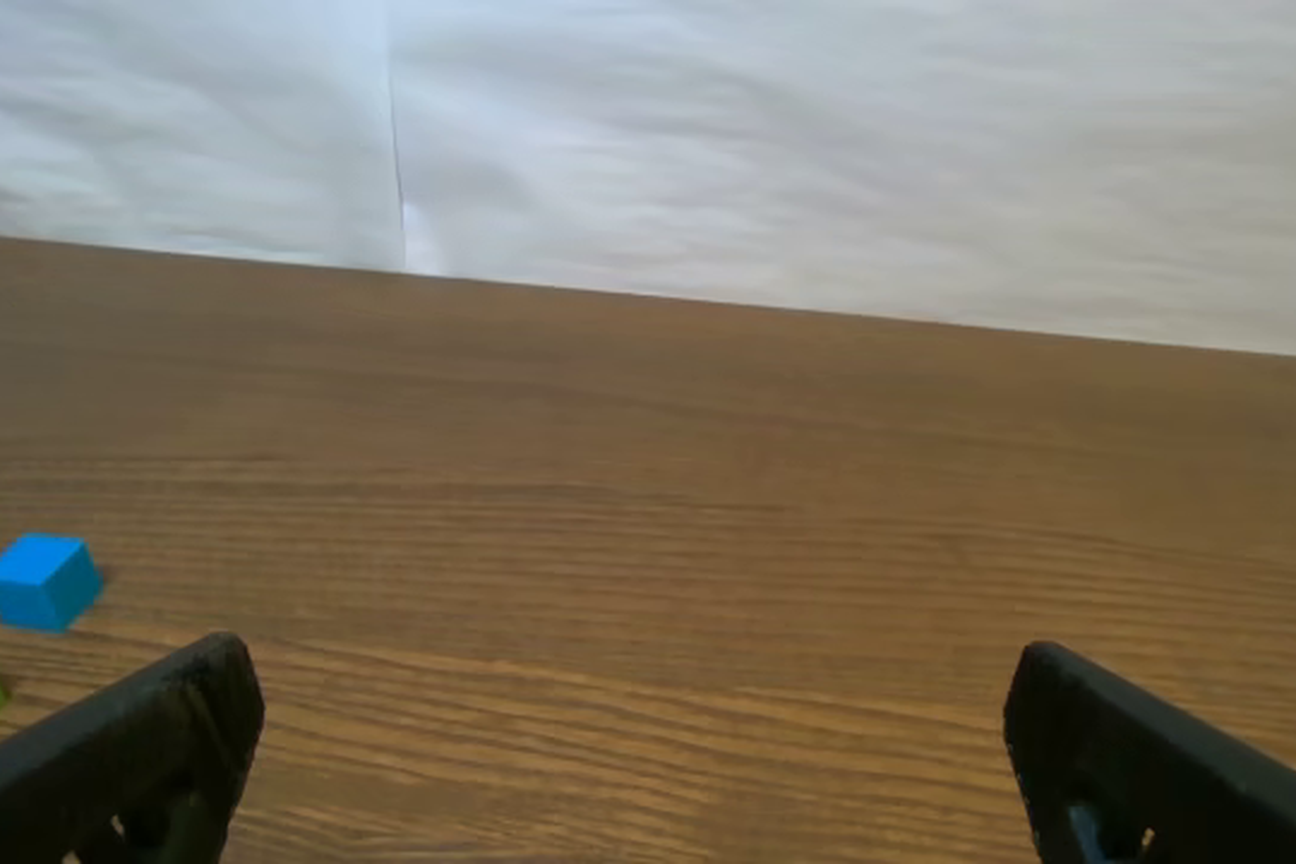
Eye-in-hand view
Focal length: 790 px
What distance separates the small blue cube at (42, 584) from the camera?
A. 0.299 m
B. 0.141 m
A

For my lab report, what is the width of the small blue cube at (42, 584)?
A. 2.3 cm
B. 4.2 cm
B

